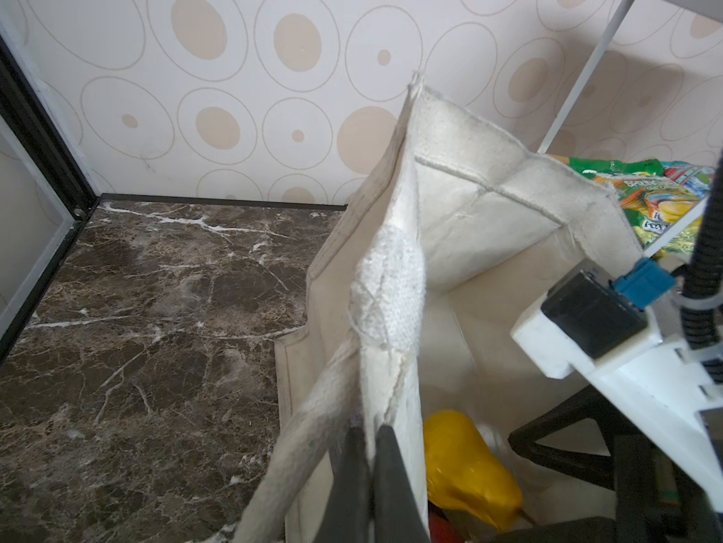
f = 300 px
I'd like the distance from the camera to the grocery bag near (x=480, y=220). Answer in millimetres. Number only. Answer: 199
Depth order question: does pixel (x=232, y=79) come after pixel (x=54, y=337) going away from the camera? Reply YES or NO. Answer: YES
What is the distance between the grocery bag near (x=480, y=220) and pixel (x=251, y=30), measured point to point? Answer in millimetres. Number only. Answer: 358
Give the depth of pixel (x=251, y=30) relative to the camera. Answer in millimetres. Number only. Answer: 366
